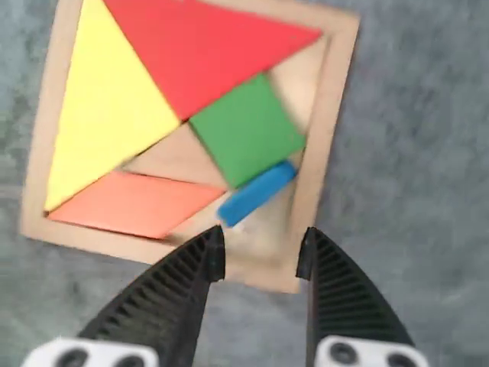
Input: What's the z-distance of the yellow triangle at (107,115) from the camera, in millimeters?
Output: 158 millimeters from the camera.
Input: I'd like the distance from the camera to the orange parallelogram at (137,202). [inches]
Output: The camera is 6.3 inches from the orange parallelogram at (137,202).
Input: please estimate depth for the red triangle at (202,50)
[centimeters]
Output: 15.5 centimeters from the camera.
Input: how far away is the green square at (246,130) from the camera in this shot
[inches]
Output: Depth: 6.1 inches.
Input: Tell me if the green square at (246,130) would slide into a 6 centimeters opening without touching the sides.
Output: yes
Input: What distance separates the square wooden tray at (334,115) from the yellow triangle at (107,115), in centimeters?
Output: ~10.2 centimeters
